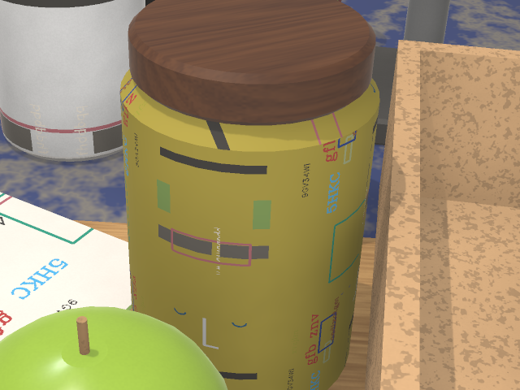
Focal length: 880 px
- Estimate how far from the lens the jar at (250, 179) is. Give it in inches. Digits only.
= 9.3
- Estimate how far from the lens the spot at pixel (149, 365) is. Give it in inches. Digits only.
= 8.4
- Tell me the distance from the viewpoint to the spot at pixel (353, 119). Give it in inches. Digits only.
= 9.6
